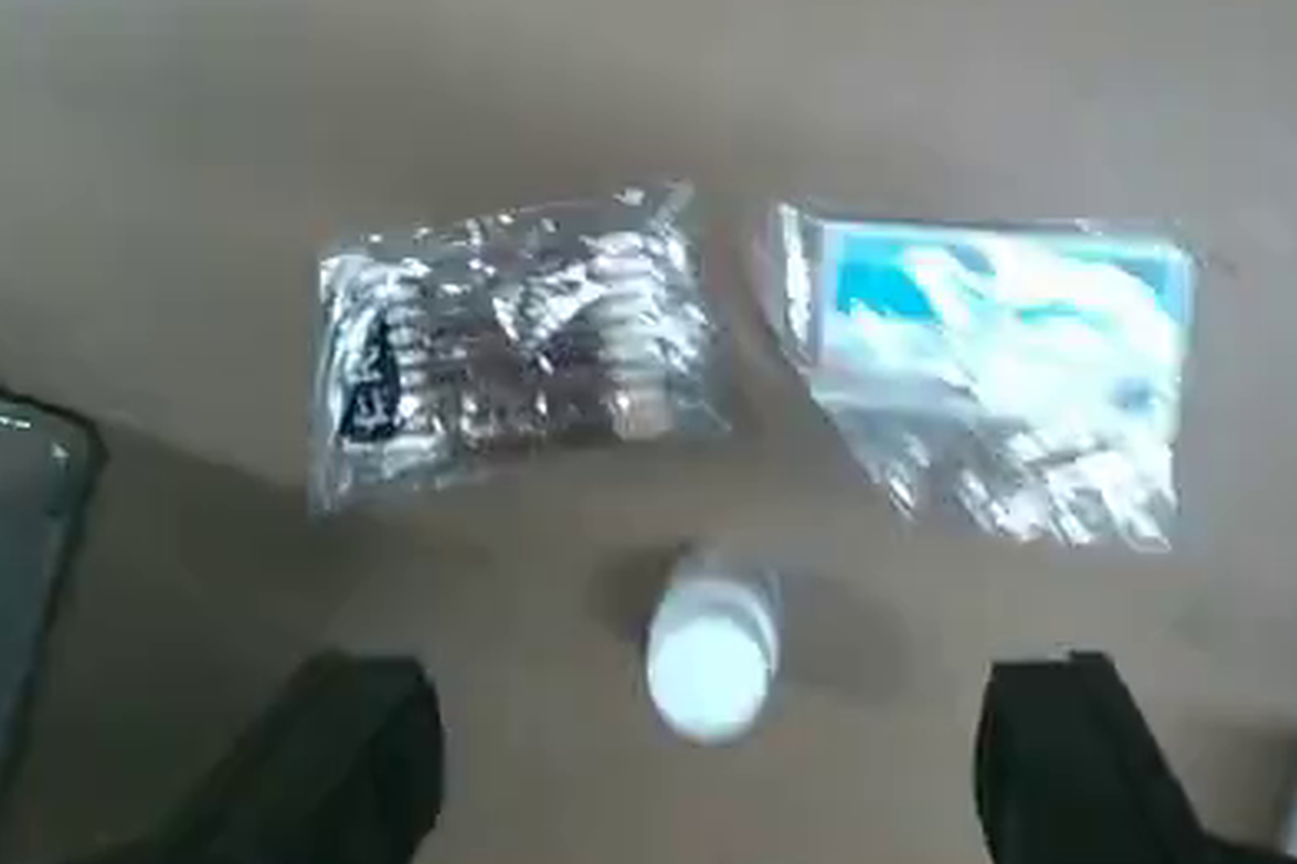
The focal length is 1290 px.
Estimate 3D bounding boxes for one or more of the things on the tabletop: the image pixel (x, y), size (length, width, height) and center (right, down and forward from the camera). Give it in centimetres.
1. white plastic object: [713, 640]; [3.4, 3.0, 5.8]; [1.9, 5.3, 34.7] cm

